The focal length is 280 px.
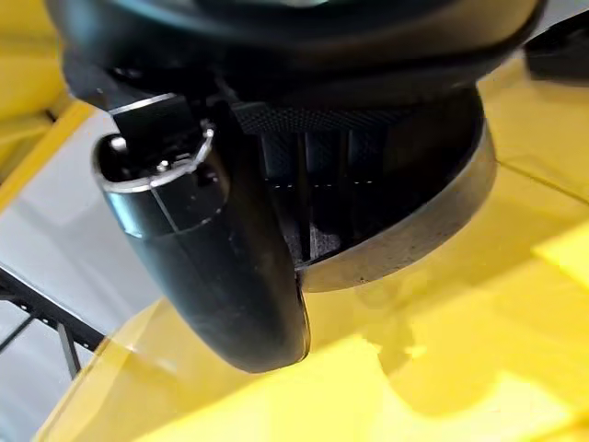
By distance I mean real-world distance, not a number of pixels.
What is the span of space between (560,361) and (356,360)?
0.391 ft

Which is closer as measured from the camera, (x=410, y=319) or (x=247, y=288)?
(x=247, y=288)

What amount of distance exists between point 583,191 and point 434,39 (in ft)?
0.792

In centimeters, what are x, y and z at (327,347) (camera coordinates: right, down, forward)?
(2.8, 10.1, 23.8)

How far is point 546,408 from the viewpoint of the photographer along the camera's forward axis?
0.130 m

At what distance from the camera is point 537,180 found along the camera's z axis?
23.3 centimetres

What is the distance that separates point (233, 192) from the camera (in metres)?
0.062

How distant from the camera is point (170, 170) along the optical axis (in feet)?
0.180

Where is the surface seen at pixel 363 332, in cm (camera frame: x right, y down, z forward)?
(5.7, 8.3, 22.5)

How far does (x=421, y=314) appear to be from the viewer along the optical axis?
0.206m

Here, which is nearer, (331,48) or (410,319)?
(331,48)

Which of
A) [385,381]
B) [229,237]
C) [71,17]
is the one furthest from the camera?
[385,381]

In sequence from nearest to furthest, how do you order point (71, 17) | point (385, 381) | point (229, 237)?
point (71, 17)
point (229, 237)
point (385, 381)

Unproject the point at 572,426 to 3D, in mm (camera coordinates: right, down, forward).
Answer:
(124, 87, 119)

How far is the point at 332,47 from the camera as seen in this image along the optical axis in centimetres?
4.4

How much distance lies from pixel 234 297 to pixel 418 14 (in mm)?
66

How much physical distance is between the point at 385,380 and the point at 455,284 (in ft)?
0.285

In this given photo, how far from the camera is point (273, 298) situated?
0.076m

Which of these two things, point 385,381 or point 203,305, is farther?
point 385,381

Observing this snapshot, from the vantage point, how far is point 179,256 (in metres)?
0.062

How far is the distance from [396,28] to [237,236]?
4.8 centimetres

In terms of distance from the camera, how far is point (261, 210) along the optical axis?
70 millimetres
